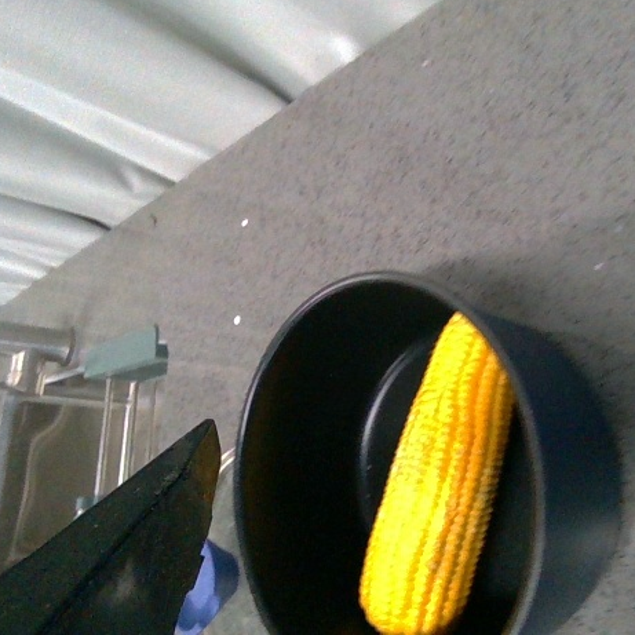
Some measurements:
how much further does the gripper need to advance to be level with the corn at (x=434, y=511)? Around 3.3 inches to go.
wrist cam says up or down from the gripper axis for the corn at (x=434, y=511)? In the picture, down.
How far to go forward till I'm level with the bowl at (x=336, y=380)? About 6.8 inches.
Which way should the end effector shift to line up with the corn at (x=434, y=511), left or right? Hmm, right.
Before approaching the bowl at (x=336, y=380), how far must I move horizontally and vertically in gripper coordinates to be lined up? The in-plane displacement from the gripper axis to the bowl at (x=336, y=380) amounts to 1.5 inches to the left and 4.7 inches down.
